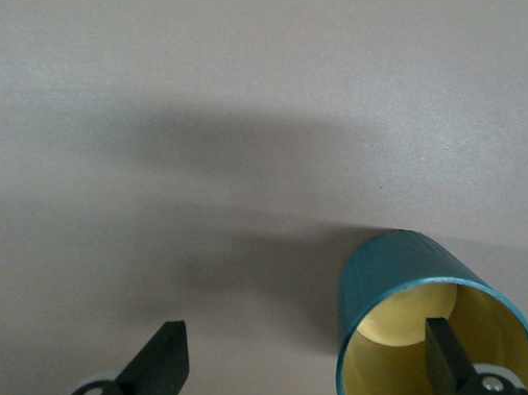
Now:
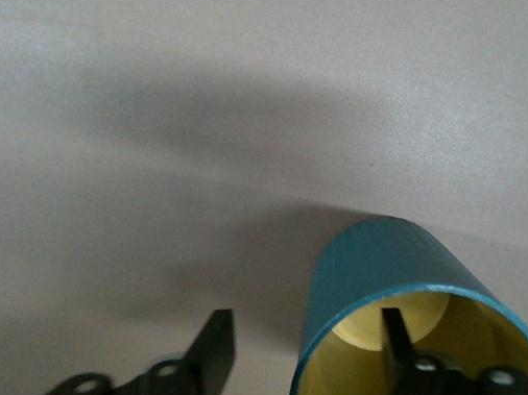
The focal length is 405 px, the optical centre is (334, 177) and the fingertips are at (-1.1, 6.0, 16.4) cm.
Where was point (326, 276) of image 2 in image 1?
[353, 282]
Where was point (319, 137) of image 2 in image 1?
[329, 165]
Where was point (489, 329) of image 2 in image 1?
[490, 313]
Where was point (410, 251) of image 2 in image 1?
[419, 255]
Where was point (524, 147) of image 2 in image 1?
[508, 162]
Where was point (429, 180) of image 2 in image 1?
[430, 196]
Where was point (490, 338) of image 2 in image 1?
[491, 319]
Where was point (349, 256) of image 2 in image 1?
[370, 264]
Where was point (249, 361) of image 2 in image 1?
[286, 364]
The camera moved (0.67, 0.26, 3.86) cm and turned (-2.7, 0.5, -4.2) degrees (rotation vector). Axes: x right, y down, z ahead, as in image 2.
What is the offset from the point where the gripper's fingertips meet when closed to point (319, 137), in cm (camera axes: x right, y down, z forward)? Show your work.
Match in image 1: (329, 165)
Lens distortion: small
With the camera's turn undone = (329, 165) rotated by (2.7, -0.5, 4.2) degrees = (327, 145)
Disparity in x = 327 - 319 = 8 px, too small to triangulate
Depth by eye ≈ 20.3 cm
Right of the camera = (x - centre x) × depth / focal length = (319 - 334) × 20.3 / 405 = -0.8 cm
Down from the camera = (y - centre y) × depth / focal length = (137 - 177) × 20.3 / 405 = -2.0 cm
From the fingertips = (right, down, depth) - fingertips = (-0.8, -2.0, 20.3) - (-1.1, 6.0, 16.4) = (0.3, -8.0, 3.9) cm
Would closing now pinch that exact spot? no
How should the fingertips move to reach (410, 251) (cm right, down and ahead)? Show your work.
Match in image 1: (419, 255)
Lens distortion: small
With the camera's turn undone = (419, 255) rotated by (2.7, -0.5, 4.2) degrees = (409, 241)
Disparity in y = 241 - 251 = -10 px
Pixels from centre = 241 - 177 = 64 px
Depth = (focal length × move down - pixels from centre × move ahead) / disparity = (405 × 0.26 - 64 × 3.86) / (-10) = (105.3 - 247.04) / (-10) = -141.74 / (-10) = 14.2 cm
Right of the camera = (x - centre x) × depth / focal length = (410 - 334) × 14.2 / 405 = 2.7 cm
Down from the camera = (y - centre y) × depth / focal length = (251 - 177) × 14.2 / 405 = 2.6 cm
From the fingertips = (right, down, depth) - fingertips = (2.7, 2.6, 14.2) - (-1.1, 6.0, 16.4) = (3.8, -3.4, -2.2) cm
Would closing now pinch that exact spot? no
